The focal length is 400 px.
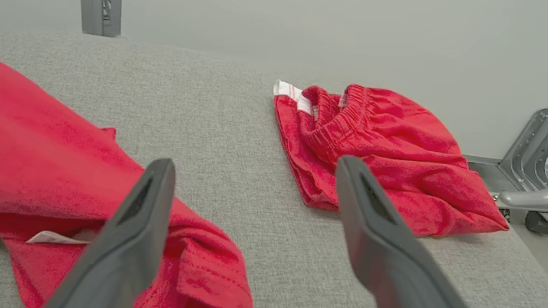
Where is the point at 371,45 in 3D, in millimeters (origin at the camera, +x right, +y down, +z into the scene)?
(193, -218, 803)

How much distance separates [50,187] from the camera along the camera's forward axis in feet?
0.565

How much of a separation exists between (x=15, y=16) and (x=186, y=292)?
693 millimetres

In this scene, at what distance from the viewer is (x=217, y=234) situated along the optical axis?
18.0 cm

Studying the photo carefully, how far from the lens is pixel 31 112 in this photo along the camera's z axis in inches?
8.56

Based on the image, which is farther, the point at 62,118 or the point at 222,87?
the point at 222,87

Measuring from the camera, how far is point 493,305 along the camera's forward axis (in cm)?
26.4

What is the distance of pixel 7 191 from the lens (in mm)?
167

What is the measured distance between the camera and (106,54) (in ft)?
1.263

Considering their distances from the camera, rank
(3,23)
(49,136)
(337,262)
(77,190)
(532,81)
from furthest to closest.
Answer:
(532,81), (3,23), (337,262), (49,136), (77,190)

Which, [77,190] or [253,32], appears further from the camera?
[253,32]

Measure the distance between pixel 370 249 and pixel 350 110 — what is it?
22.8 centimetres

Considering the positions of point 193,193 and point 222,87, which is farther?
point 222,87

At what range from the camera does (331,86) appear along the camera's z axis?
0.466m

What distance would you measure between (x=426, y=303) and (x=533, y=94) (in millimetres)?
1060

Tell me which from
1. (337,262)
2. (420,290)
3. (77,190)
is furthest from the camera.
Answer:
(337,262)

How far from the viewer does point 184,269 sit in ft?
0.548

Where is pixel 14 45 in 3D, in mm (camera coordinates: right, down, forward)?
(-240, -101, 352)

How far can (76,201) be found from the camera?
0.563ft

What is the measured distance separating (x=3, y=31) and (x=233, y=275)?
1.210 ft

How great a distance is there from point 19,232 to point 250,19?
2.048 feet

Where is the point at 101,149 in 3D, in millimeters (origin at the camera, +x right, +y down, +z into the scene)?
(-94, -3, 214)

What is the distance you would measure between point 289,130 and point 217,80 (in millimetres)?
106
